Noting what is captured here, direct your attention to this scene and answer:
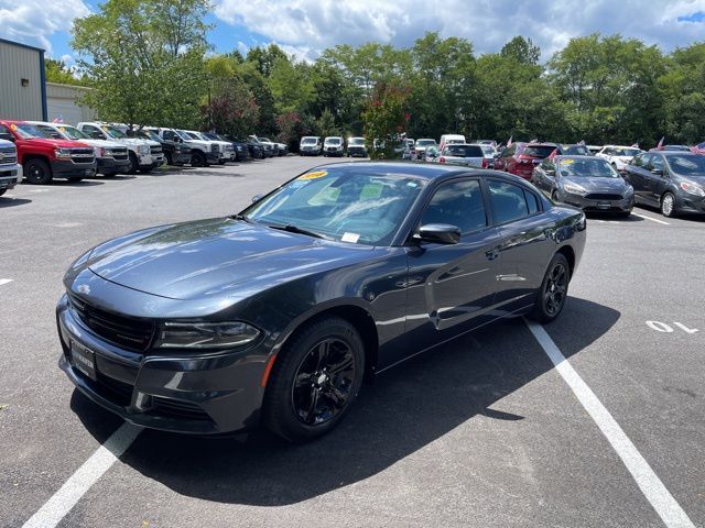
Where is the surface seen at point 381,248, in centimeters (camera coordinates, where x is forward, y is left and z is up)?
(386, -19, 10)

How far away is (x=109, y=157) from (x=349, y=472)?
64.3 ft

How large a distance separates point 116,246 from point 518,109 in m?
65.6

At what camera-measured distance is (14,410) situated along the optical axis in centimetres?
362

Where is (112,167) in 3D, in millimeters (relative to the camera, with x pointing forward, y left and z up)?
(20406, 8245, 3317)

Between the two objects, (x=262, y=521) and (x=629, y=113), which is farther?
(x=629, y=113)

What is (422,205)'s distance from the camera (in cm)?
421

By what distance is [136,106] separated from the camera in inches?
1039

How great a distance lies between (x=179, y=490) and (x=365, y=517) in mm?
930

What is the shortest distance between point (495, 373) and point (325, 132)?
6287cm

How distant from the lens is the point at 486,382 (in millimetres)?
4375

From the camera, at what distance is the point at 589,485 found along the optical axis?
10.2 feet

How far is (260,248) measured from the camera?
146 inches

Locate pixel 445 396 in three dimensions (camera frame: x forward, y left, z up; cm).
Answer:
(410, -64, -92)

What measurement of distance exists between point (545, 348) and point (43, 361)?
13.3 feet

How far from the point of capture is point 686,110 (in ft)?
199

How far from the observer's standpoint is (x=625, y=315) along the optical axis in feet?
20.7

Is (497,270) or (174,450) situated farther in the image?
(497,270)

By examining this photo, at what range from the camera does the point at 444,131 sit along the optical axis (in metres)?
68.3

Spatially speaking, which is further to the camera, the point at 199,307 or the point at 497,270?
the point at 497,270

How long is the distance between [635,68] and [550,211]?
6889cm

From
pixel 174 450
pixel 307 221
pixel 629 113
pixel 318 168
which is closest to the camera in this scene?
pixel 174 450

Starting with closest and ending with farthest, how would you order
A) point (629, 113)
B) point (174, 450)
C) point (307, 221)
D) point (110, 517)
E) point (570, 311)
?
point (110, 517) → point (174, 450) → point (307, 221) → point (570, 311) → point (629, 113)
